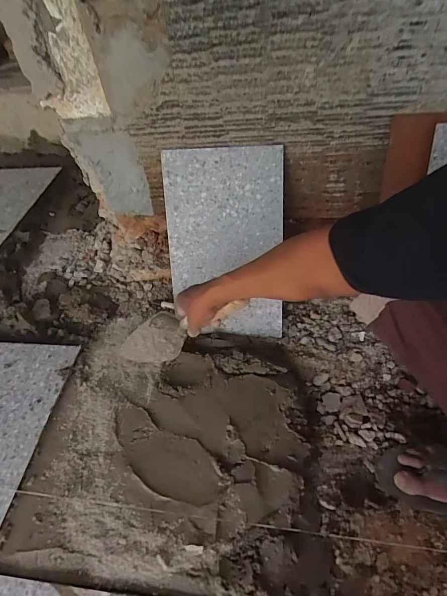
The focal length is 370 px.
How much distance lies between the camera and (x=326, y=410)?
710mm

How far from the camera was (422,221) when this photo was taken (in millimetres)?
297

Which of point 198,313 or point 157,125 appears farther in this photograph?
point 157,125

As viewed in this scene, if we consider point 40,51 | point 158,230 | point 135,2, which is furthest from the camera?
point 158,230

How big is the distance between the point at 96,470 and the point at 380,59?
801 millimetres

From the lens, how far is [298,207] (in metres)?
0.77

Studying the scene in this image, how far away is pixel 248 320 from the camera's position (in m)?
0.81

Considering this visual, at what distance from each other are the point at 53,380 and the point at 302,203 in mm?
634

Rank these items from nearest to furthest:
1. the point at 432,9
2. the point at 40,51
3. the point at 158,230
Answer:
the point at 432,9 < the point at 40,51 < the point at 158,230

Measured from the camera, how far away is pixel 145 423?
680 mm

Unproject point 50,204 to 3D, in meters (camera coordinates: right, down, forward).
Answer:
(-0.612, -0.330, 1.296)

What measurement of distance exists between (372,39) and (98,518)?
32.94 inches

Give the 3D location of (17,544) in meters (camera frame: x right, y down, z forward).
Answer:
(-0.318, 0.381, 0.567)

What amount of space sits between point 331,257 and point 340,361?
0.42 m

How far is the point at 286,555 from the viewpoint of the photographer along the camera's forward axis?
52.7 cm

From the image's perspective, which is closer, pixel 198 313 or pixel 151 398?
pixel 198 313

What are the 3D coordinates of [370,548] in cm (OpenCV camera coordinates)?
(22.1, 37.6, 55.0)

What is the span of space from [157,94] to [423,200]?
1.767 feet

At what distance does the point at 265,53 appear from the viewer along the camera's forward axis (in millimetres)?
576

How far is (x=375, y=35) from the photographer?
1.738 feet

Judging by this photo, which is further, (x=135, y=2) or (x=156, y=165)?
(x=156, y=165)

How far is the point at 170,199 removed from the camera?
0.74 meters

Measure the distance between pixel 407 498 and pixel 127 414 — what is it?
19.68 inches
